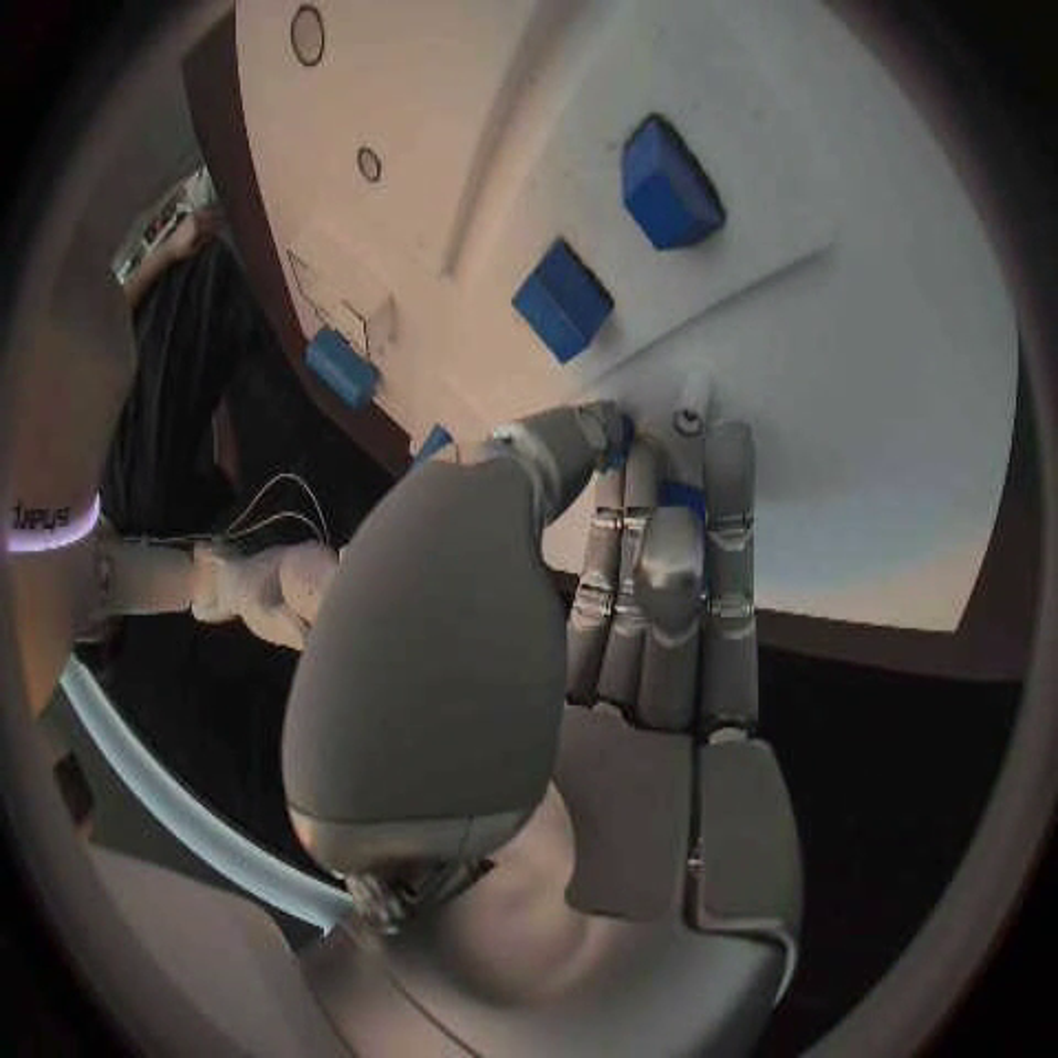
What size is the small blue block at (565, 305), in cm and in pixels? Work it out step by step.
Physical size ≈ 2.1 cm
Opposite edges: (534, 270), (592, 336)
Size in pixels = √((592 − 534)² + (336 − 270)²) = 88 px
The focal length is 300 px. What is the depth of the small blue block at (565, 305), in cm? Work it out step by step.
Depth = focal length × physical size ÷ size in pixels = 300 × 2.1 ÷ 88 = 7.2 cm
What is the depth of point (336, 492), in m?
0.569
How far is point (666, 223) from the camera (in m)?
0.039
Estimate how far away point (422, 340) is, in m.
0.154
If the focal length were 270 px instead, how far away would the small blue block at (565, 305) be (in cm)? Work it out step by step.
Depth = focal length × physical size ÷ size in pixels = 270 × 2.1 ÷ 88 = 6.4 cm
